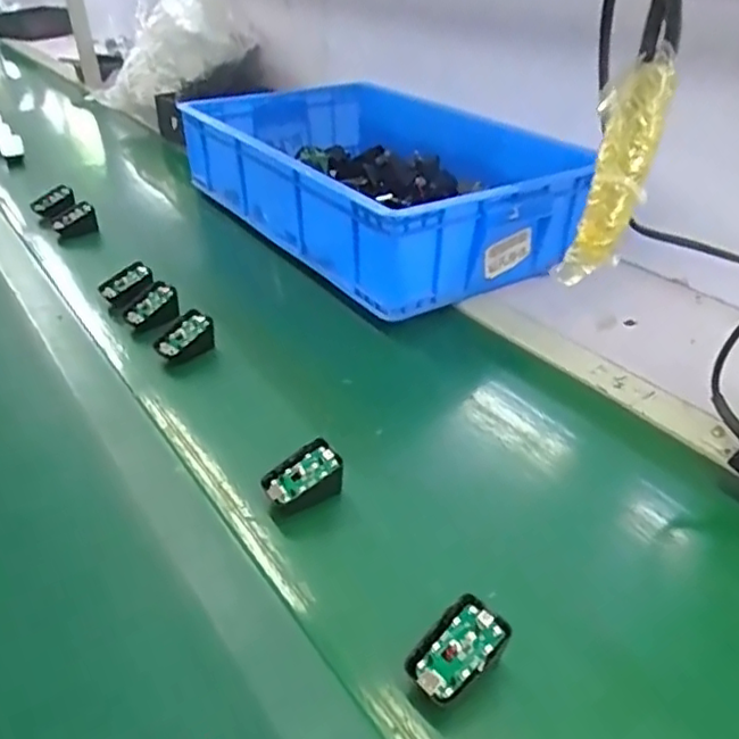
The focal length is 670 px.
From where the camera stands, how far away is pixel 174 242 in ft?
4.57

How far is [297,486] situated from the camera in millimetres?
582

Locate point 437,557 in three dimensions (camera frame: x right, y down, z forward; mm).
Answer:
(67, 186, 666)

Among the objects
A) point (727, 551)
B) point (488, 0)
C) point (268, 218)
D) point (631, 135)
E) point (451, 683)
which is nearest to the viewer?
point (631, 135)

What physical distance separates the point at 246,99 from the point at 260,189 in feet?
1.07

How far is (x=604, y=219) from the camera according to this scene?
0.704 feet

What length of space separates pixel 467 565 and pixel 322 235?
1.584ft

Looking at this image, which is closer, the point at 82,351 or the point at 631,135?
the point at 631,135

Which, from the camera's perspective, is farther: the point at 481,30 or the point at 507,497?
the point at 481,30

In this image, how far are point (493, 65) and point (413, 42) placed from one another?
0.643 ft

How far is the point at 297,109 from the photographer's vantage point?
131.4 centimetres

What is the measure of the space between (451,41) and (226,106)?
55.1 centimetres

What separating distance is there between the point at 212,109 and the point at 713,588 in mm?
1116

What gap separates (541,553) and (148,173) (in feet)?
4.51

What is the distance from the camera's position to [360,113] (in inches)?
54.22

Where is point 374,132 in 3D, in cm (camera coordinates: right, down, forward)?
(1.1, -49.0, 139.4)

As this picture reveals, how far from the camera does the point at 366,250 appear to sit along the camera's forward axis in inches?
32.67

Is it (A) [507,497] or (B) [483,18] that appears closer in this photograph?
(A) [507,497]

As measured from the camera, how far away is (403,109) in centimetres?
139.3

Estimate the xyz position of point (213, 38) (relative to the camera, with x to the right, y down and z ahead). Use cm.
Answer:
(-38.2, -81.0, 164.9)

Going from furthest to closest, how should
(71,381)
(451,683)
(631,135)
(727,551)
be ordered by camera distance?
(71,381) > (727,551) > (451,683) > (631,135)

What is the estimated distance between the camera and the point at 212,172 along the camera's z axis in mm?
1181

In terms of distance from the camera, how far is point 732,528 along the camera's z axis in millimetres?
605
